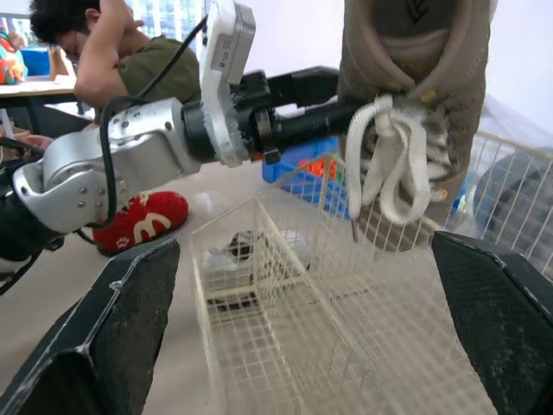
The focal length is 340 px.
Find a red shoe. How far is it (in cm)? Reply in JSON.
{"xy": [152, 215], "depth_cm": 46.6}
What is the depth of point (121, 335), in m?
0.065
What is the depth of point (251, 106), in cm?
23.0
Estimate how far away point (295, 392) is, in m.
0.275
